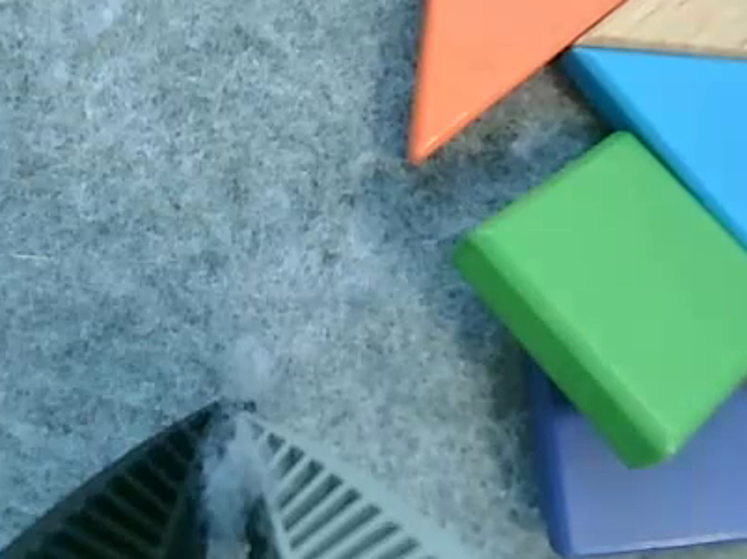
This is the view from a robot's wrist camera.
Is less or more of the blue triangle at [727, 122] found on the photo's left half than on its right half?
Less
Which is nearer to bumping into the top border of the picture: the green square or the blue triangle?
The blue triangle
